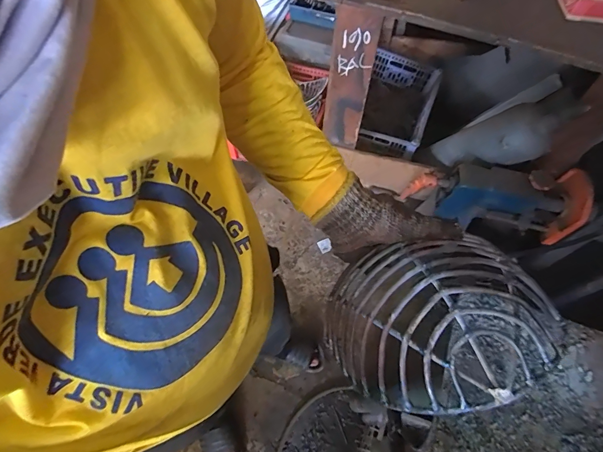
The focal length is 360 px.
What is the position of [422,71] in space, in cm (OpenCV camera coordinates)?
(49.4, -62.8, 148.3)

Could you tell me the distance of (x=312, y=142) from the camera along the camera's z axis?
39.8cm

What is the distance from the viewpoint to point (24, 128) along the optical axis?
12.3cm

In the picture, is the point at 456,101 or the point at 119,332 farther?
the point at 456,101

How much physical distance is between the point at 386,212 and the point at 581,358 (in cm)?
23.4

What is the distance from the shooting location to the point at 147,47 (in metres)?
0.18

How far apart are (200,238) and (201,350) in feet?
0.27

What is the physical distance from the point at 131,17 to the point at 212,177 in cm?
13.1

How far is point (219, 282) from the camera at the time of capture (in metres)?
0.27

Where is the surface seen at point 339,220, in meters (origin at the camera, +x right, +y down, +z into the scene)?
(0.042, -0.006, 0.407)

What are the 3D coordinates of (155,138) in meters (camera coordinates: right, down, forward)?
(-0.081, -0.049, 0.202)

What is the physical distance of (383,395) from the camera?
0.33 metres

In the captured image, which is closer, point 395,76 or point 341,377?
point 341,377

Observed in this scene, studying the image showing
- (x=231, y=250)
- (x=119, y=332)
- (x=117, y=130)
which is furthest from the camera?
(x=231, y=250)

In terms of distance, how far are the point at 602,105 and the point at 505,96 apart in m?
0.59

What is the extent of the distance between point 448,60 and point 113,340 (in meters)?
1.78

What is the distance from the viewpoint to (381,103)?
153.7cm

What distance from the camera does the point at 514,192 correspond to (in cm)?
103.6

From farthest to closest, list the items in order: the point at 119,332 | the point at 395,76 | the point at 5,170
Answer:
the point at 395,76, the point at 119,332, the point at 5,170

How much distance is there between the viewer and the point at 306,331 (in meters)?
1.23

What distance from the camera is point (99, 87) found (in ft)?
0.56

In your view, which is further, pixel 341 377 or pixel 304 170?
pixel 341 377

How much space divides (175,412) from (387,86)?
61.68 inches
